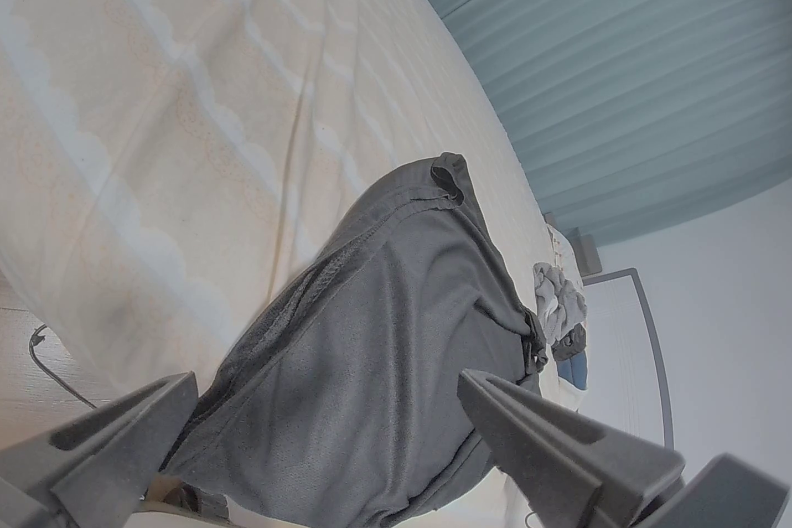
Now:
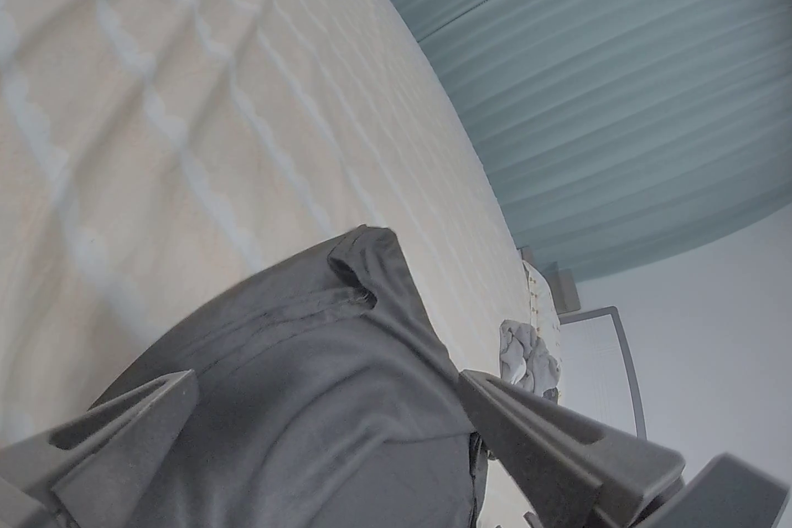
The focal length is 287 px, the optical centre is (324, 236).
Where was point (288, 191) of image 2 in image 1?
[401, 123]
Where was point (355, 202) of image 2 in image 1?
[434, 140]
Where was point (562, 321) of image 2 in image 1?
[585, 282]
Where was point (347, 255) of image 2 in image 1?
[442, 166]
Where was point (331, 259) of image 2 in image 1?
[433, 169]
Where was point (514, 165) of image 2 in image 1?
[535, 134]
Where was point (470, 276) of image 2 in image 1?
[507, 217]
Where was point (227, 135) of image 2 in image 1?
[366, 82]
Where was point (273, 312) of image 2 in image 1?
[413, 190]
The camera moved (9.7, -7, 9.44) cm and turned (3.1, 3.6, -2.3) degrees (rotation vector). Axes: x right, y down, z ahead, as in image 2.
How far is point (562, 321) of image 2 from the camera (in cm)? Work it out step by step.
Same point in image 1: (585, 282)
Lens distortion: too large to triangulate
Depth ≈ 129.8 cm
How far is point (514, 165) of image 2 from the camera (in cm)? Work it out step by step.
Same point in image 1: (535, 134)
Lens distortion: too large to triangulate
Depth ≈ 132.8 cm
